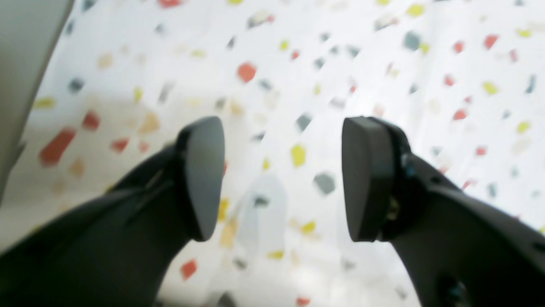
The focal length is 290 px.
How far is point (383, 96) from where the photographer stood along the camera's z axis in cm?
18.5

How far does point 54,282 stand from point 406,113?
0.188 metres

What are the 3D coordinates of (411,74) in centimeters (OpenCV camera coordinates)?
(9.3, -5.3, 18.8)

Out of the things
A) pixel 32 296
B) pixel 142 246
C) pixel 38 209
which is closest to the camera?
pixel 32 296

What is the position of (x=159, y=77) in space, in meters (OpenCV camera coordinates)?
(-0.068, -0.046, 0.181)

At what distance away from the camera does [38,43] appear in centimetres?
18.3

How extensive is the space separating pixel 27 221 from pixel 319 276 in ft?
0.517

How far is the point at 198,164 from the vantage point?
0.307 feet

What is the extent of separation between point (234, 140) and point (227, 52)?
0.186 ft

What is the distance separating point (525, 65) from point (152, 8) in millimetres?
256

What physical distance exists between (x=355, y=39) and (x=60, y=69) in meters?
0.178

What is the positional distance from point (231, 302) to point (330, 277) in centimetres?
5.6

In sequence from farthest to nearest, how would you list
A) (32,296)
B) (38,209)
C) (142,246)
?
(38,209), (142,246), (32,296)

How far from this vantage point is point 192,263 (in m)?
0.158

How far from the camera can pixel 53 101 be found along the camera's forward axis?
16.7 cm

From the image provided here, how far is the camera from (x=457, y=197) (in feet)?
0.213

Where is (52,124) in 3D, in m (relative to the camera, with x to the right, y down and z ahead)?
(-0.121, -0.016, 0.167)

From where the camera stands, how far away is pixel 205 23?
187 mm

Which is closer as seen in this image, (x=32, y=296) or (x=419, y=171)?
(x=32, y=296)

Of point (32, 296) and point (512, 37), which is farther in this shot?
point (512, 37)

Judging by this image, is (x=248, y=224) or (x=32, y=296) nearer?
(x=32, y=296)

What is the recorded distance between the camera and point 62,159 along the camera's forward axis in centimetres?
16.7

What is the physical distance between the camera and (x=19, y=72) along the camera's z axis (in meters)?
0.180
